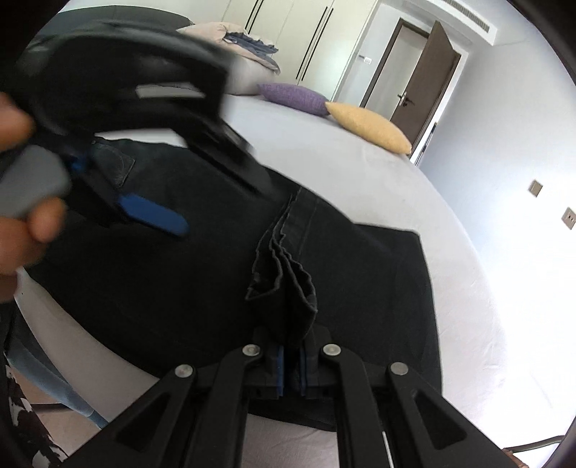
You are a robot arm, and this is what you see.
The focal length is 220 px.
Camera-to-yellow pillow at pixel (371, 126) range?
around 32.8 inches
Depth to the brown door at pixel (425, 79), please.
around 69.7 inches
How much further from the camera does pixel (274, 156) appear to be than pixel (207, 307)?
around 10.1 inches
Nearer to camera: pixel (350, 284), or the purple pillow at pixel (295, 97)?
pixel (350, 284)
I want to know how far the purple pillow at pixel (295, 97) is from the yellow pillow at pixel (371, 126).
around 15.9 inches
